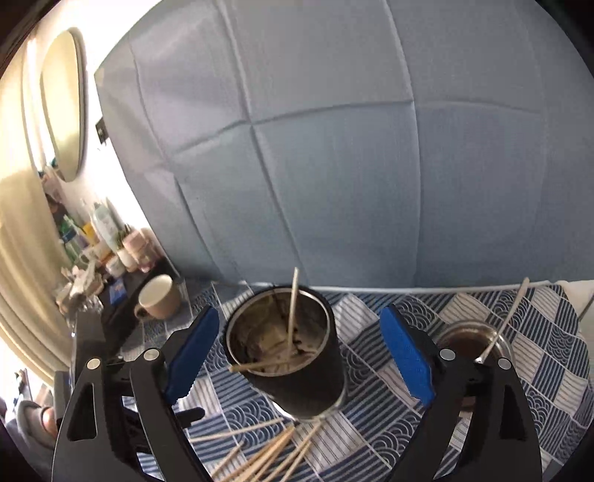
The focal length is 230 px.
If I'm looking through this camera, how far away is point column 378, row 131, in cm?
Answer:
23.0 cm
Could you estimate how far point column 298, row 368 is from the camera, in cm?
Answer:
15.9 cm
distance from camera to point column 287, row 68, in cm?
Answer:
21.2 cm
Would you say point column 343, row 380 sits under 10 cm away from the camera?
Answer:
nope
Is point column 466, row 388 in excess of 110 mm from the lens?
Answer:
nope
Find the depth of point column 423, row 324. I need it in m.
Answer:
0.315 m
